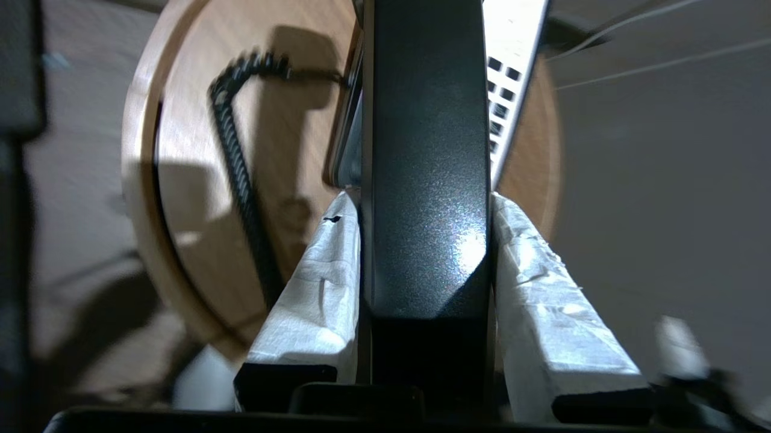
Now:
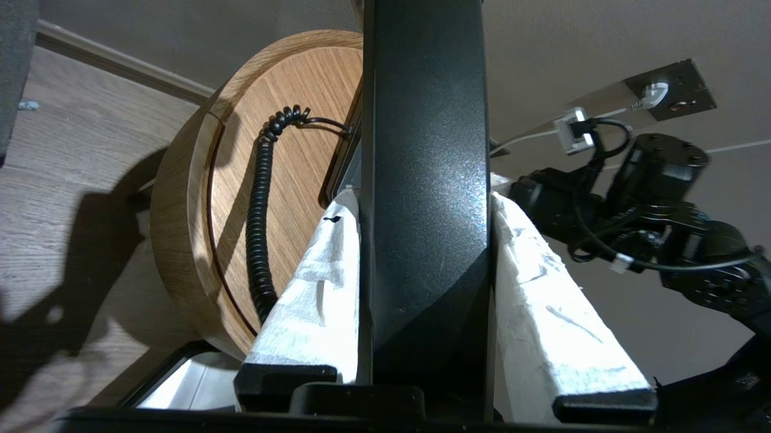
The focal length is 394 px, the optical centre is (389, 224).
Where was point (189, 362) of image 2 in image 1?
hidden
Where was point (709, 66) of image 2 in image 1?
out of view
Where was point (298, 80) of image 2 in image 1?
[261, 9]
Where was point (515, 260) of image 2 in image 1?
on the gripper
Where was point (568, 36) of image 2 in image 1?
out of view
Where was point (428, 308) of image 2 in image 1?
moved
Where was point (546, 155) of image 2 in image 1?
[659, 38]
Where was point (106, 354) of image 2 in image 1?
hidden
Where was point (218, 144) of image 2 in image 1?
[155, 127]
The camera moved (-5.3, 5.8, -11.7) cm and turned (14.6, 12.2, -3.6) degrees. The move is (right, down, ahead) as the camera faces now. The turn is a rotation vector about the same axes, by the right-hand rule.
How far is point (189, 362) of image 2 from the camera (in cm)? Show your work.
Match in image 1: hidden, so can't triangulate
Estimated depth ≈ 64.5 cm
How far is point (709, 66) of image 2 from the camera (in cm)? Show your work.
Match in image 1: out of view, so can't triangulate
Estimated depth ≈ 58.9 cm
